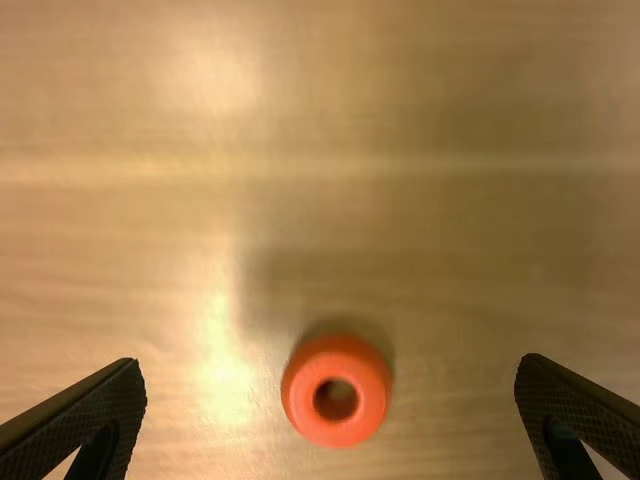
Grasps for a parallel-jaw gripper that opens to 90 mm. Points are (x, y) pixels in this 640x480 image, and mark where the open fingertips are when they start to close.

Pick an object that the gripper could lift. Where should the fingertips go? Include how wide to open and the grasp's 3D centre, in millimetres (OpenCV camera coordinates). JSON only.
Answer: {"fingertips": [[259, 382], [416, 376]], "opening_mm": 65, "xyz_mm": [6, 59, 162]}

